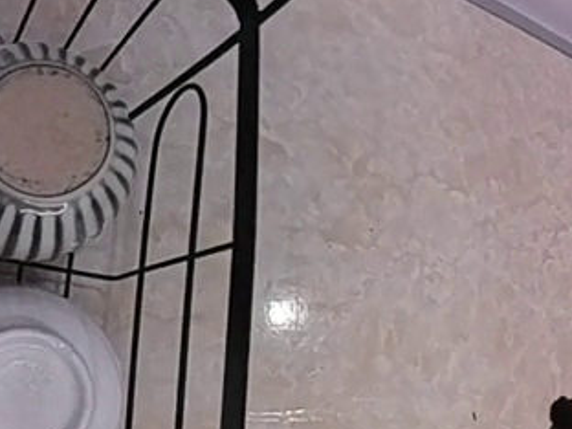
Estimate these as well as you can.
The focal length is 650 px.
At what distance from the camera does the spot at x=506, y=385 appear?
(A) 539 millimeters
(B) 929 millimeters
(A)
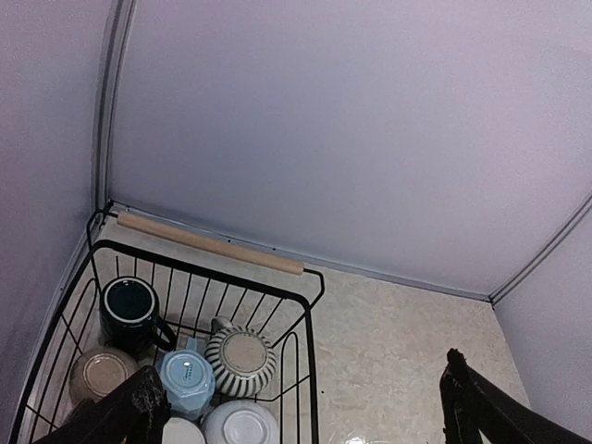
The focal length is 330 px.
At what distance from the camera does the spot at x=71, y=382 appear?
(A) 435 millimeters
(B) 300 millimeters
(B)
